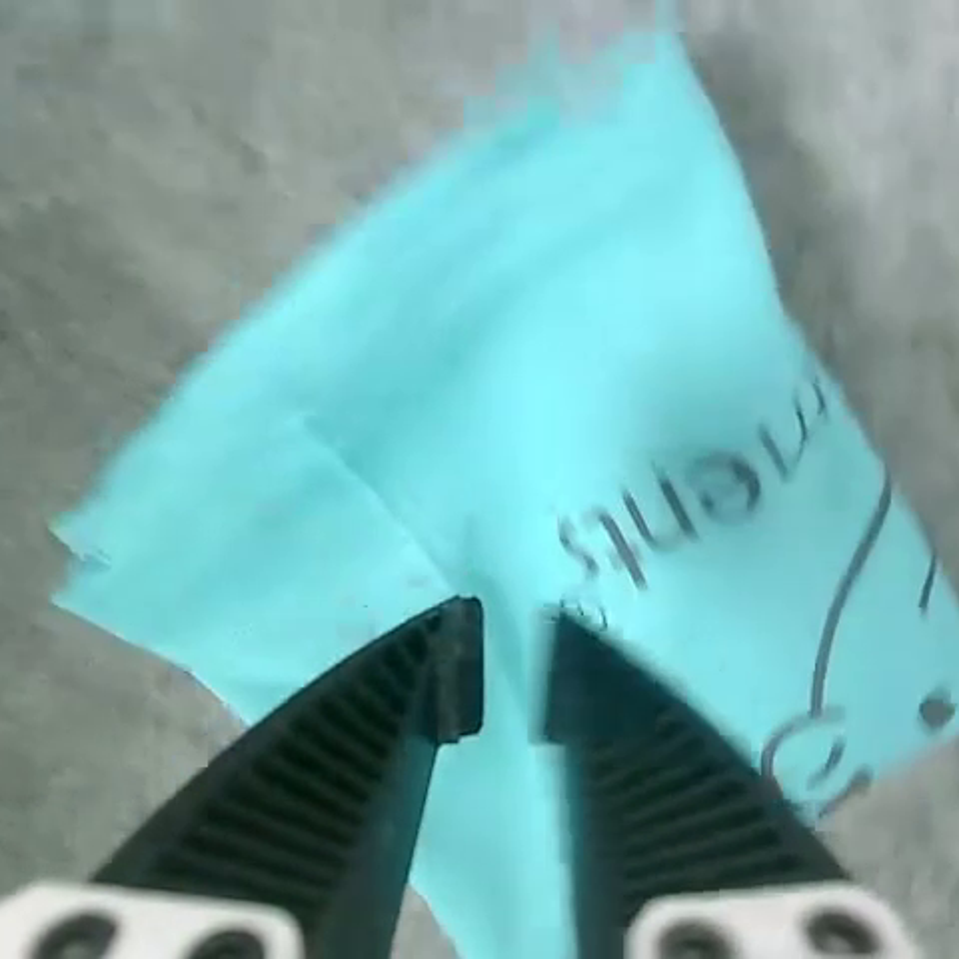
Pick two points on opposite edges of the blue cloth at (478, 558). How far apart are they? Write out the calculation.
Real span: about 15.6 cm
Endpoints: (226, 701), (820, 366)
Apparent span = sqrt((820 - 226)^2 + (701 - 366)^2) = 682 px
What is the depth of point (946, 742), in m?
0.22
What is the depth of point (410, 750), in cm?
10.5
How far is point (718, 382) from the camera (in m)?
0.19
